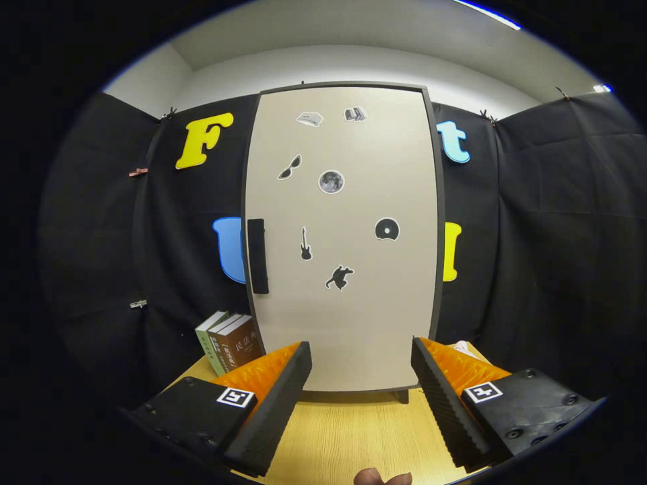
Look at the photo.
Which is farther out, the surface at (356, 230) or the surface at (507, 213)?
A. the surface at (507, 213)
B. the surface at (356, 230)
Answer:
A. the surface at (507, 213)
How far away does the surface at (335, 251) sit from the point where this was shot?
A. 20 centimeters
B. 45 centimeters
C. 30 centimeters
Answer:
C. 30 centimeters
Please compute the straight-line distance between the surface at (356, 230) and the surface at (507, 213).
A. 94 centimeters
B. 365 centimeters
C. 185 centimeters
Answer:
A. 94 centimeters
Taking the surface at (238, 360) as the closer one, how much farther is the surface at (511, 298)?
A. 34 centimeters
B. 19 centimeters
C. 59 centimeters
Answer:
B. 19 centimeters
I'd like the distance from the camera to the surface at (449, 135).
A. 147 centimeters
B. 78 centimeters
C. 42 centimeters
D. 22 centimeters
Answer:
B. 78 centimeters
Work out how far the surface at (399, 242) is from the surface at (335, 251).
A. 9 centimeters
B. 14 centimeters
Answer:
A. 9 centimeters
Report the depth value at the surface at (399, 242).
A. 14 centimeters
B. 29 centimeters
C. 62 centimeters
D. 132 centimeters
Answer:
B. 29 centimeters
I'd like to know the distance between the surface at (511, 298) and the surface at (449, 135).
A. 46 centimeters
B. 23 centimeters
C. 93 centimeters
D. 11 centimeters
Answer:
C. 93 centimeters
